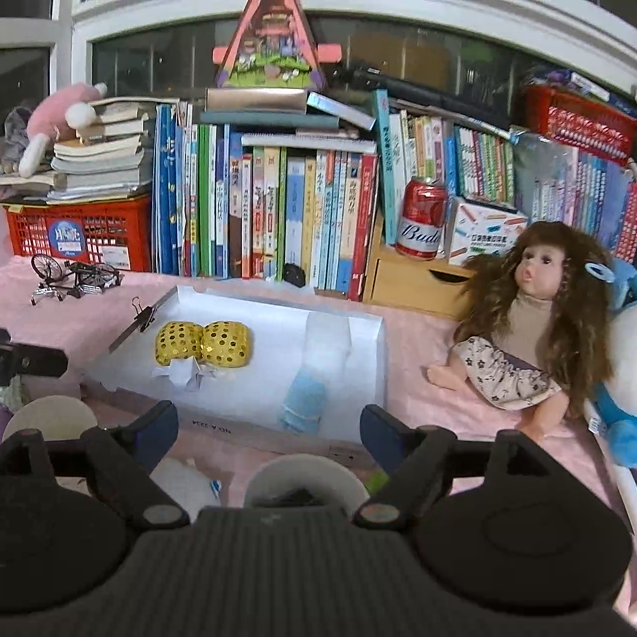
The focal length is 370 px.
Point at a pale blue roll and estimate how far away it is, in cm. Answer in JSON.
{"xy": [302, 402], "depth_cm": 35.2}
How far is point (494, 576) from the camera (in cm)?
3.6
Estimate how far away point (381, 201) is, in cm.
53.0
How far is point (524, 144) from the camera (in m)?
0.414
